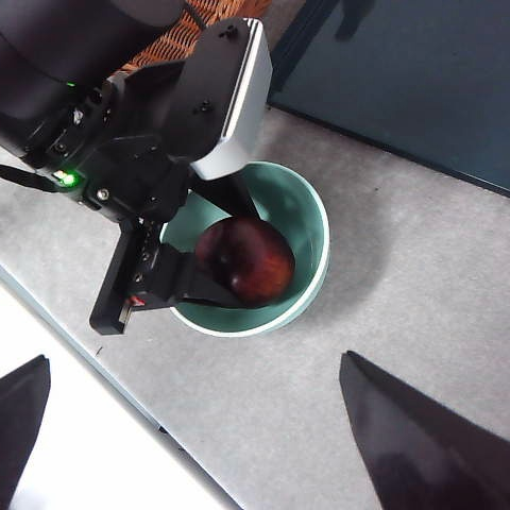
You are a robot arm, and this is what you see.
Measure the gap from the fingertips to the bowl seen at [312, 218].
approx. 8 inches
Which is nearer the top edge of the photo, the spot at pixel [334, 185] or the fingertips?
the spot at pixel [334, 185]
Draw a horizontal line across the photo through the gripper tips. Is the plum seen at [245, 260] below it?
no
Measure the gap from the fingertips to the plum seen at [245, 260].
approx. 7 inches
